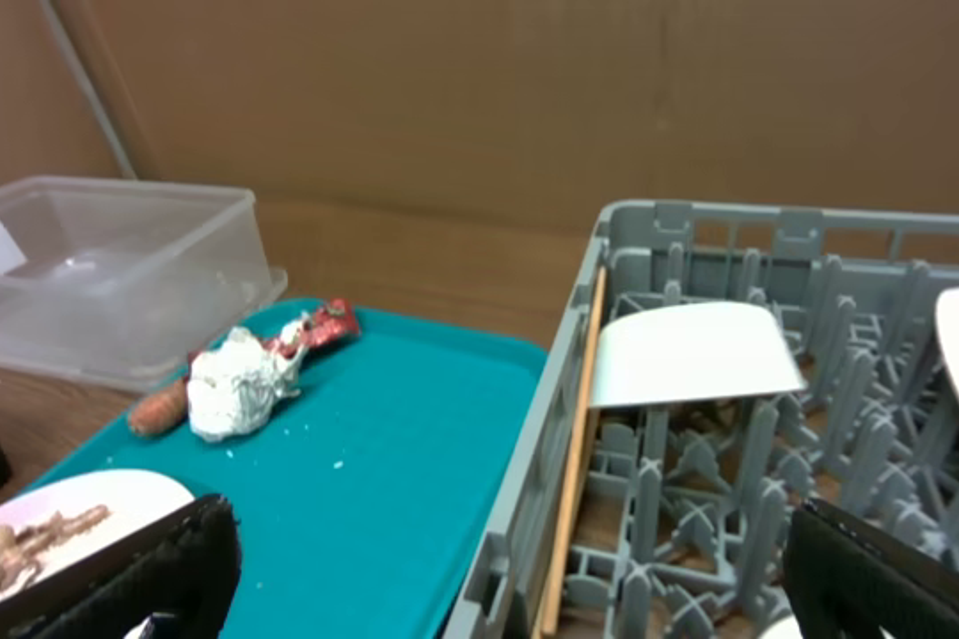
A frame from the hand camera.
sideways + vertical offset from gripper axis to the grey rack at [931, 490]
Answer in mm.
Right 236 mm, then down 151 mm

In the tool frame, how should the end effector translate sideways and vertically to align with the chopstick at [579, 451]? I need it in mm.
Right 37 mm, then down 127 mm

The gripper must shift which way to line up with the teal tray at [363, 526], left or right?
Left

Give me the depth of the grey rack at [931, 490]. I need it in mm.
Approximately 321 mm

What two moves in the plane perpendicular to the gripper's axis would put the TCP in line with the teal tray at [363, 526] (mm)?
Left 91 mm, then down 190 mm

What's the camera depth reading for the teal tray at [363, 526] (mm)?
Approximately 350 mm

